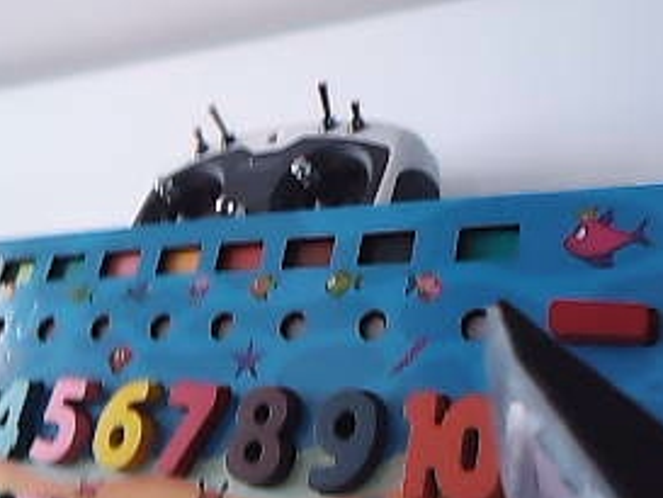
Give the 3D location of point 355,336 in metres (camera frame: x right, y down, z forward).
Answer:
(0.009, 0.034, 0.432)

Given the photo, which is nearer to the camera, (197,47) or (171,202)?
(171,202)

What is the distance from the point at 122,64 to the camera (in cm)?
85.5

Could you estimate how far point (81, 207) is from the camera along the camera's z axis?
0.712 meters

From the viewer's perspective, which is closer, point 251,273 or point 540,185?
point 251,273

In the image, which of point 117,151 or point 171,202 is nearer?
point 171,202

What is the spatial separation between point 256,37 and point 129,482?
0.411 meters

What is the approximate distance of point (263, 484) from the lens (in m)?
0.424

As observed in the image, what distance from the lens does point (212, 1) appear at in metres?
0.783

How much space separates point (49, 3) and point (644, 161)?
1.678ft

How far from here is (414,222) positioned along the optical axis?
438 mm

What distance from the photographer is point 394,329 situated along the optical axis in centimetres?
42.3

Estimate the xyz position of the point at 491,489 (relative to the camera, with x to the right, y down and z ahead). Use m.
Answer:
(0.052, 0.078, 0.369)

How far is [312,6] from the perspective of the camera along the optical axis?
761mm

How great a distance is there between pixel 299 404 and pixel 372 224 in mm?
77

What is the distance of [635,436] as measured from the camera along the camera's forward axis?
0.293 ft

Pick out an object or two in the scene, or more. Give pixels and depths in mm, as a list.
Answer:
- remote controller (287, 168): 528 mm

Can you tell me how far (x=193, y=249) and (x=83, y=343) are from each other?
69mm
